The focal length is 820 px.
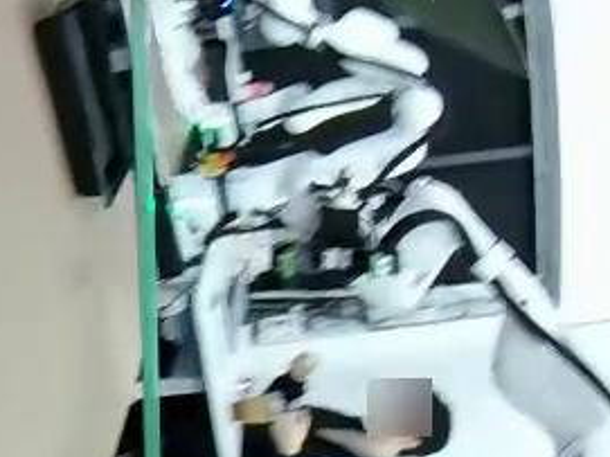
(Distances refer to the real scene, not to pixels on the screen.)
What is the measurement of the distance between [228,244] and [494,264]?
158.6cm

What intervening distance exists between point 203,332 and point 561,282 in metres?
3.705

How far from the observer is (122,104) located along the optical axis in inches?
32.66

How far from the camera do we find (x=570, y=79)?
4.681m

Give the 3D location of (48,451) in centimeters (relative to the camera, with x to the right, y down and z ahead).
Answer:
(-18.4, 16.0, 55.3)

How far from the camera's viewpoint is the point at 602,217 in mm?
5013

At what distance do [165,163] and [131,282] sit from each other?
1062 mm

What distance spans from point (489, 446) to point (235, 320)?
2333 mm

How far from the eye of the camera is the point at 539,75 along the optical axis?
4.893 metres

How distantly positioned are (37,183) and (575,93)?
4.558m

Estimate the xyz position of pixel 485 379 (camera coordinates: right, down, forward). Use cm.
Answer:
(111.0, 88.5, 483.3)

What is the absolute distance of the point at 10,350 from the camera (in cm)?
51.2

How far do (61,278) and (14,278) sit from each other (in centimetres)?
10.4

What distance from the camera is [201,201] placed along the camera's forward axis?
200.5 cm

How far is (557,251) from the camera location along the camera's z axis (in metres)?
5.179

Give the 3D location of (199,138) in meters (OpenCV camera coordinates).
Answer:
(-0.322, -0.282, 2.512)

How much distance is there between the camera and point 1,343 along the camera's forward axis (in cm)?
49.7

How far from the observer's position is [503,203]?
5.335m
